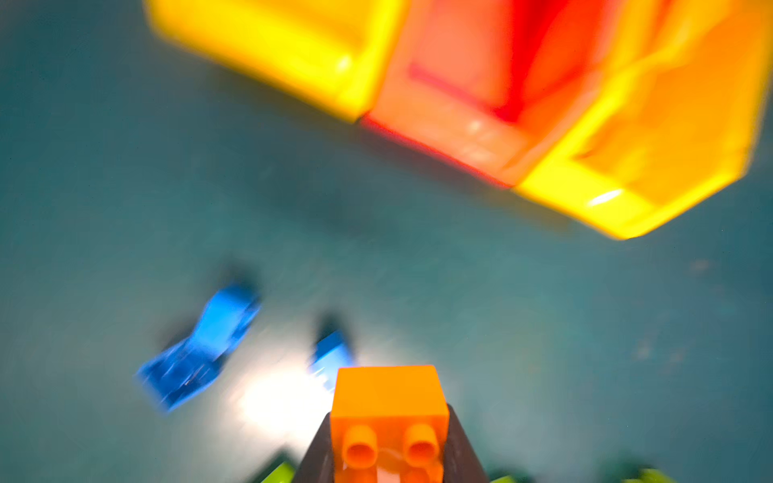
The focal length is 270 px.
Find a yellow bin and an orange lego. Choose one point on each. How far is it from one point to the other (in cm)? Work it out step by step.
Yellow bin: at (656, 148), depth ≈ 20.7 cm
Orange lego: at (390, 408), depth ≈ 7.2 cm
Offset in the image plane ≈ 23.8 cm
Depth offset = 20.7 - 7.2 = 13.5 cm
Total distance = √(offset in the image plane² + depth offset²) = √(23.8² + 13.5²) = 27.4 cm
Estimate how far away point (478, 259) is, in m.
0.235
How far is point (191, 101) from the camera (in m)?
0.180
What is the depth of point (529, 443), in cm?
26.6
